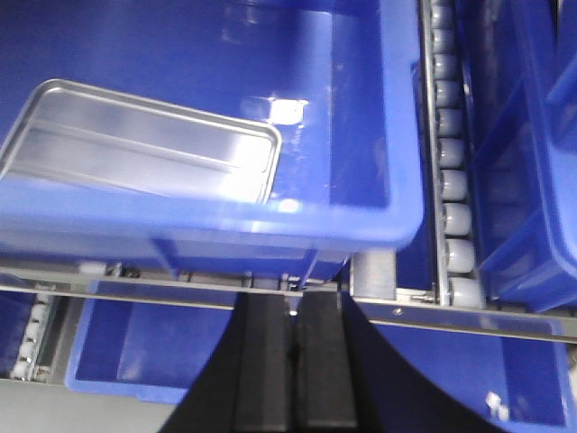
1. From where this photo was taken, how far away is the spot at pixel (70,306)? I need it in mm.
About 859 mm.
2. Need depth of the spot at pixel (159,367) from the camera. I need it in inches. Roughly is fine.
33 in, roughly.
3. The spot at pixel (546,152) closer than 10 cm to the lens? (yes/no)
no
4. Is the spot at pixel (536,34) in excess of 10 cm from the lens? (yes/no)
yes
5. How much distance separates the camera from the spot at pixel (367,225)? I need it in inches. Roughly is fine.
It's roughly 9 in from the lens.
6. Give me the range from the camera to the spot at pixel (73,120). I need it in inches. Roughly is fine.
Depth: 17 in.
